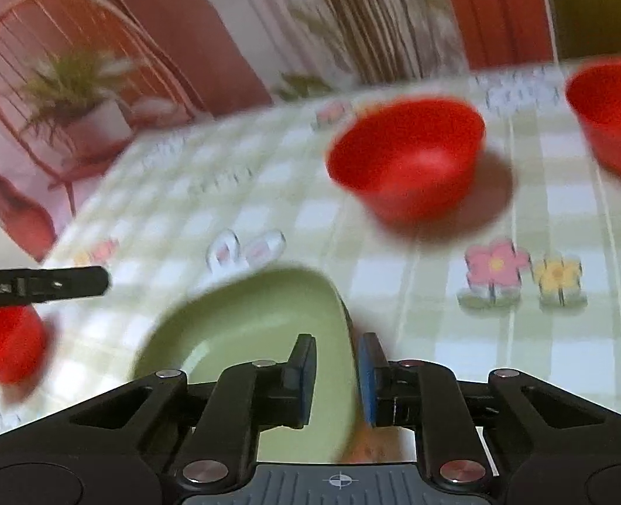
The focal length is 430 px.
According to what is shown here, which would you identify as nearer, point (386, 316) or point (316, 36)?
point (386, 316)

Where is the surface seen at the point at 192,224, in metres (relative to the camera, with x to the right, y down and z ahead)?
(-0.120, -0.028, 0.439)

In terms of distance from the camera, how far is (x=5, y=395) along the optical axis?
0.385 m

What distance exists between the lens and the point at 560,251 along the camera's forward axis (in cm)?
25.0

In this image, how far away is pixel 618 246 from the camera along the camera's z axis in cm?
23.0

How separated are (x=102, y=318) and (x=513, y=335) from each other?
1.189 feet

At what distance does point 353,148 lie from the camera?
1.137 ft

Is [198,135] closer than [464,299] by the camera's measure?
No

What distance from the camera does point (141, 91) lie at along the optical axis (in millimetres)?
643

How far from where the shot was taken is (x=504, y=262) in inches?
10.39

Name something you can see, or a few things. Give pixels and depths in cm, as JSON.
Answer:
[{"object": "green plate", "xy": [263, 330], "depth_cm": 28.9}]

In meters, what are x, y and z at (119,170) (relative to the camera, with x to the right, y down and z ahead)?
(-0.300, -0.125, 0.638)

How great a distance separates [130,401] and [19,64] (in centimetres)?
77.7

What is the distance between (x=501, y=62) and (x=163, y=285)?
0.445 metres

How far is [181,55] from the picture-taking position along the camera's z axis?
0.576 metres

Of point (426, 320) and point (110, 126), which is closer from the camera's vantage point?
point (426, 320)

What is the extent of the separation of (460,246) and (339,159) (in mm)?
115

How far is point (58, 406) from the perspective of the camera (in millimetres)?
340
